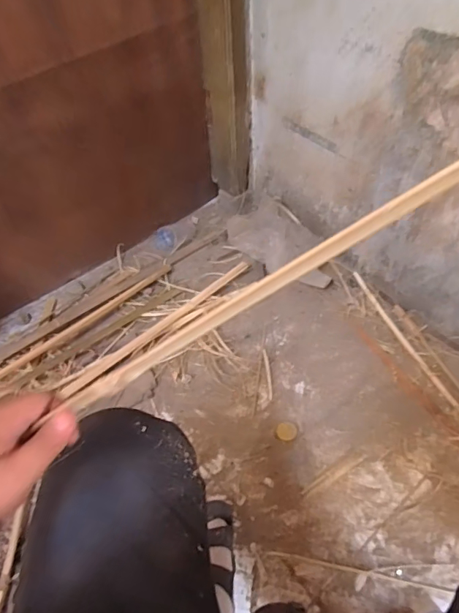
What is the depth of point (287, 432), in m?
0.903
